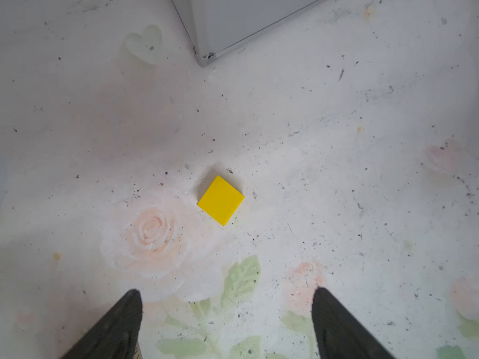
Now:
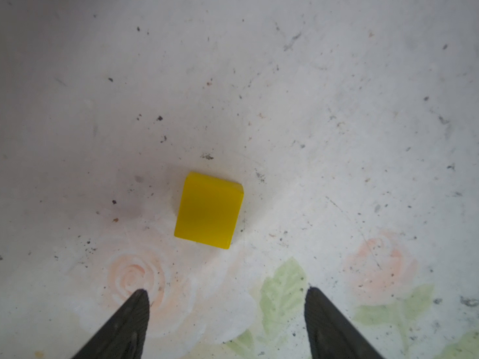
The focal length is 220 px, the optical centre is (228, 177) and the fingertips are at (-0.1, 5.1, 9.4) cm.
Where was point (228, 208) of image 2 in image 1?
[230, 206]
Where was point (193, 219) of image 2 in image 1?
[208, 202]
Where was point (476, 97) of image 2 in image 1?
[378, 201]
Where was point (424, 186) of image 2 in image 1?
[344, 241]
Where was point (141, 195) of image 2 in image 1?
[183, 175]
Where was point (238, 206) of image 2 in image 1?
[236, 207]
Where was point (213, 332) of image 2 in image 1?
[185, 290]
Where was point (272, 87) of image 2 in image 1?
[276, 150]
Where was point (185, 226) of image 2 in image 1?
[205, 201]
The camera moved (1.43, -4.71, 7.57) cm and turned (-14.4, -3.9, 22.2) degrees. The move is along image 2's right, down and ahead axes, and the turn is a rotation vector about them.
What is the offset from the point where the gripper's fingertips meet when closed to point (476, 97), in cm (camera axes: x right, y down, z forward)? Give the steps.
Match in image 1: (378, 201)
Lens distortion: small
Without the rotation = (378, 201) rotated by (14.4, 3.9, -22.2) degrees = (394, 79)
Shift in x = 394 - 476 = -82 px
Pixels from centre = 394 - 228 = 166 px
Depth = (focal length · move right - pixels from centre · move ahead) / shift = (220 · 1.43 - 166 · 7.57) / (-82) = (314.6 - 1256.62) / (-82) = -942.02 / (-82) = 11.5 cm
Right of the camera ≈ 13.0 cm
Down from the camera ≈ -3.9 cm
From the fingertips = (right, down, depth) - fingertips = (13.0, -3.9, 11.5) - (-0.1, 5.1, 9.4) = (13.1, -9.0, 2.1) cm
Between the fingers? no
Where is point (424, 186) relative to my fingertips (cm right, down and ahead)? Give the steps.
Match in image 1: (344, 241)
Lens distortion: small
Without the rotation = (344, 241) rotated by (14.4, 3.9, -22.2) degrees = (367, 135)
Shift in x = 367 - 424 = -57 px
Pixels from centre = 367 - 228 = 139 px
Depth = (focal length · move right - pixels from centre · move ahead) / shift = (220 · 1.43 - 139 · 7.57) / (-57) = (314.6 - 1052.23) / (-57) = -737.63 / (-57) = 12.9 cm
Right of the camera = (x - centre x) · depth / focal length = (424 - 228) · 12.9 / 220 = 11.5 cm
Down from the camera = (y - centre y) · depth / focal length = (186 - 177) · 12.9 / 220 = 0.5 cm
From the fingertips = (right, down, depth) - fingertips = (11.5, 0.5, 12.9) - (-0.1, 5.1, 9.4) = (11.6, -4.6, 3.5) cm
Between the fingers? no
